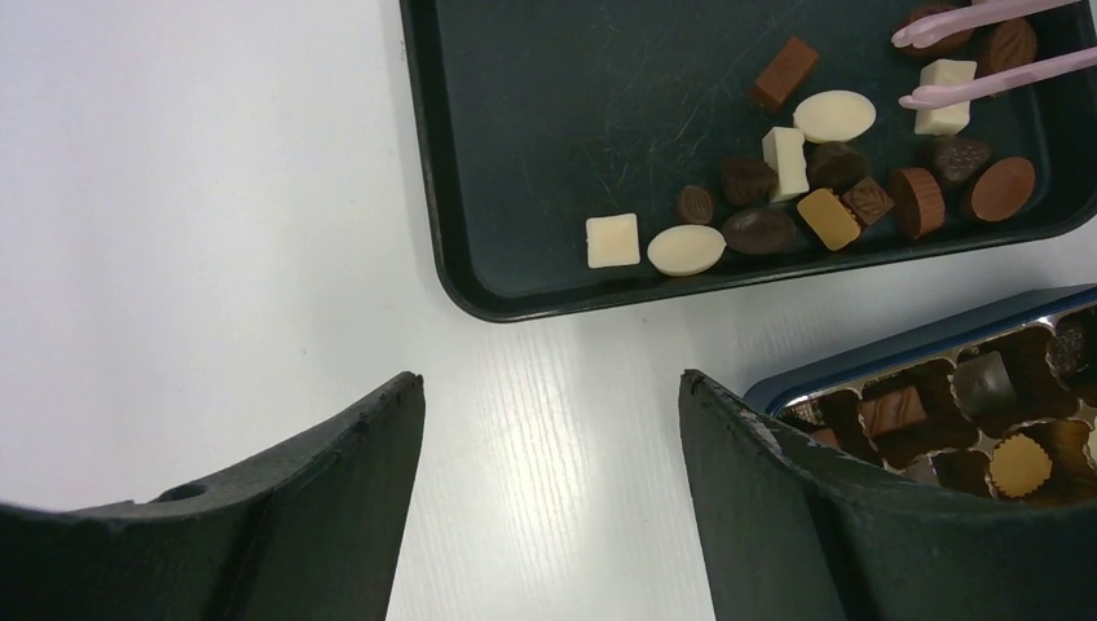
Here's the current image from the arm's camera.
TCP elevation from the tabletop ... 16.9 centimeters
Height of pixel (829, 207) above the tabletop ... 1.9 centimeters
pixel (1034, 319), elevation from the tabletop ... 5.4 centimeters
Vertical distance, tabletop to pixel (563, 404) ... 0.0 centimeters
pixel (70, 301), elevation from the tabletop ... 0.0 centimeters
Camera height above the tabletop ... 31.7 centimeters
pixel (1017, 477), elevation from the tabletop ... 2.3 centimeters
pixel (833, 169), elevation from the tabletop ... 2.1 centimeters
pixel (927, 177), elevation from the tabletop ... 2.2 centimeters
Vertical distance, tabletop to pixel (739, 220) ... 1.7 centimeters
